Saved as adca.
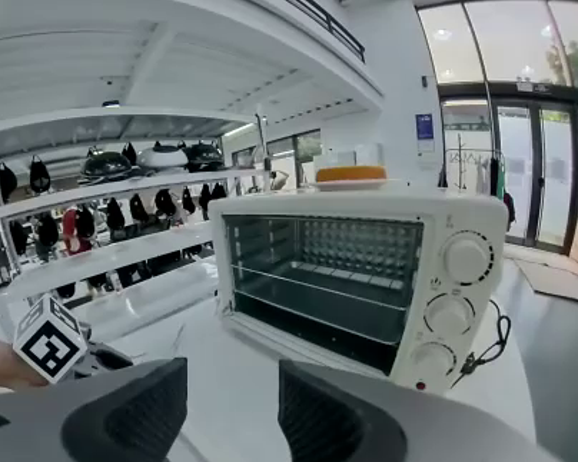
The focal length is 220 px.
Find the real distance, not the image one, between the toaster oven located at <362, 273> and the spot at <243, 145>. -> Just about 5.80 m.
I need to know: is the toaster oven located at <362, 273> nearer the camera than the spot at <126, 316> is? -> Yes.
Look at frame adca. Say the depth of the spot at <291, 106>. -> Looks like 4.10 m.
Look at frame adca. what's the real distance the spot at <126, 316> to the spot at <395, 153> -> About 4.51 m apart.
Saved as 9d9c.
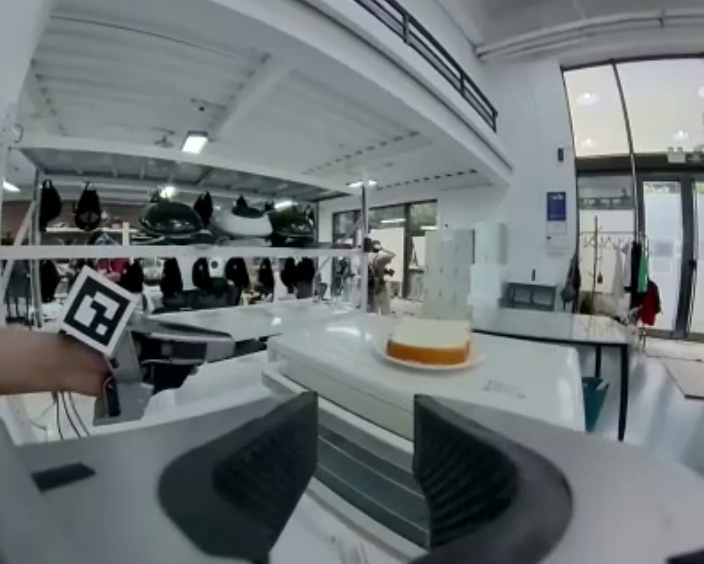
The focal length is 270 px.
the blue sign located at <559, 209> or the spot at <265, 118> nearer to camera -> The spot at <265, 118>, I think.
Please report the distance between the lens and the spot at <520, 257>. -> 3.65 m or so.
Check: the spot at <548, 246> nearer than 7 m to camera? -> Yes.
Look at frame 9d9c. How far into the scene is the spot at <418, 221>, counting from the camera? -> About 5.11 m from the camera.
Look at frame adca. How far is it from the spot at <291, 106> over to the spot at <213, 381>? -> The distance is about 4.69 m.
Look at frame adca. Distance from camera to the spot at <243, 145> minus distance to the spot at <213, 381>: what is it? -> by 5.32 m
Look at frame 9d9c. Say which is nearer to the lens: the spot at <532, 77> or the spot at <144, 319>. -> It's the spot at <144, 319>.
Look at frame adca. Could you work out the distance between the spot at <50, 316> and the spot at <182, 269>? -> Straight line: 1.78 m.
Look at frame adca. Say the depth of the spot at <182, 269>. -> Close to 1.75 m.
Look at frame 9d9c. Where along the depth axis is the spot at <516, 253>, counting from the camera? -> About 3.69 m.
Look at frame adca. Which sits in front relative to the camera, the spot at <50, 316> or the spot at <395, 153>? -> Should be the spot at <50, 316>.
